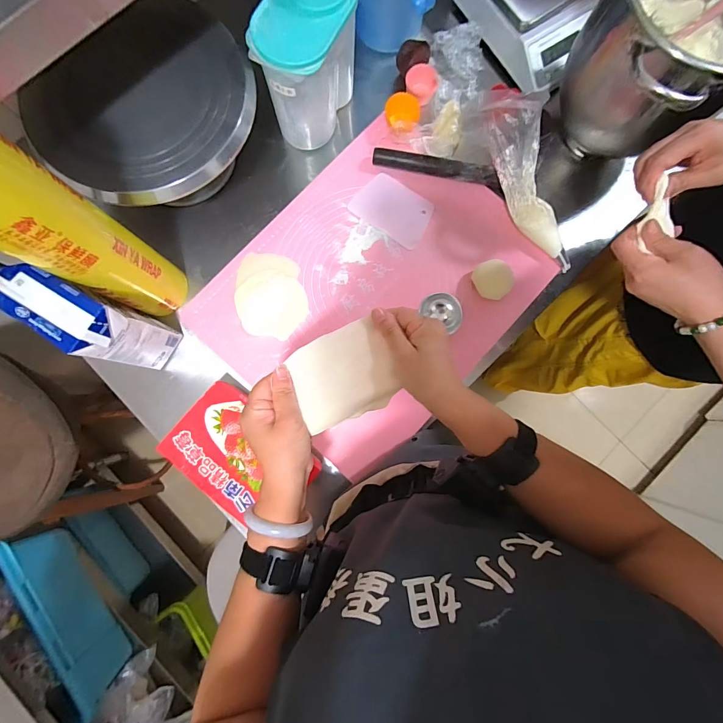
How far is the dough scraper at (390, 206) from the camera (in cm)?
57.4
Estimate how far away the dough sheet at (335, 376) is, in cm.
35.3
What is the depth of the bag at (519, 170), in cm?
54.3
